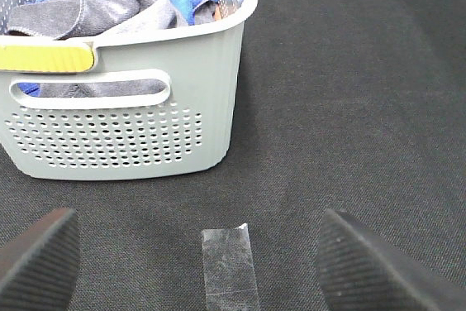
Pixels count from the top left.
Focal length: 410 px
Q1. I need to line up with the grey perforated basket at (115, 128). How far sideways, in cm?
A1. left by 7.1

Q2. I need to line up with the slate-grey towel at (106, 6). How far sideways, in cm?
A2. left by 9.3

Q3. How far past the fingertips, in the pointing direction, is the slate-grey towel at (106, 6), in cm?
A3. 34.8

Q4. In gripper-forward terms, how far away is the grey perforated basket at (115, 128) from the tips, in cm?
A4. 23.6

